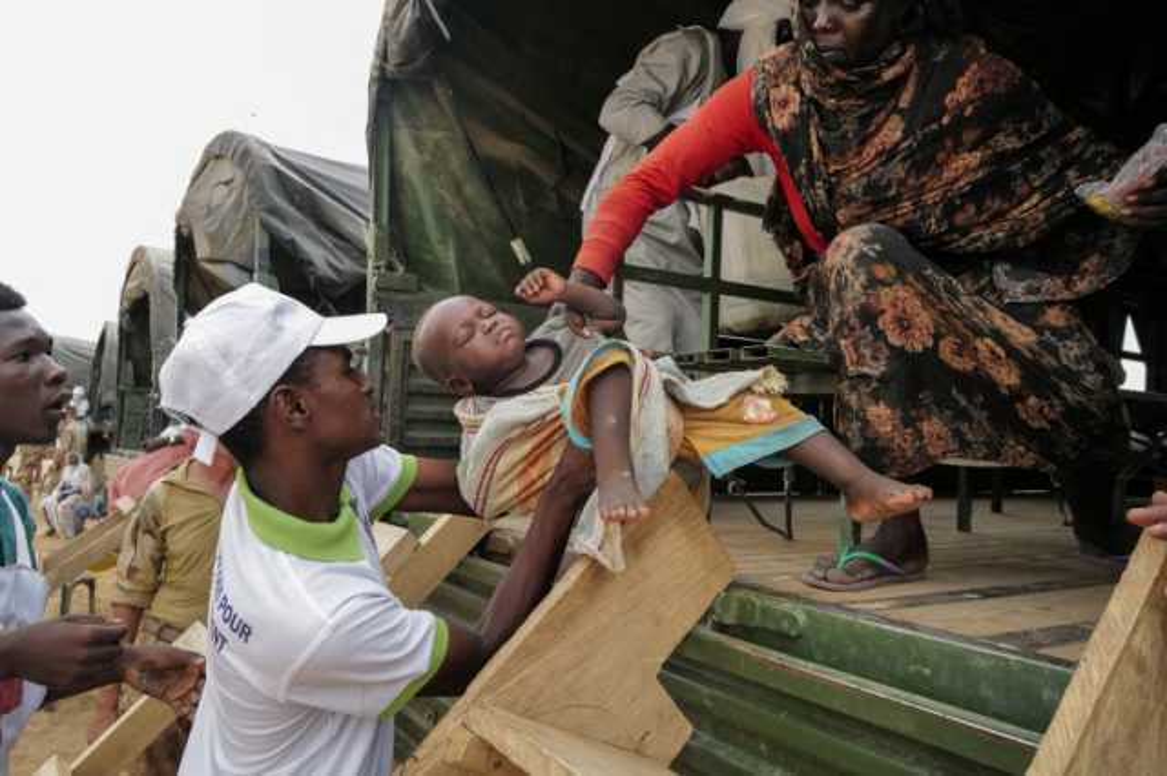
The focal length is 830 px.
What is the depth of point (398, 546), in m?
2.430
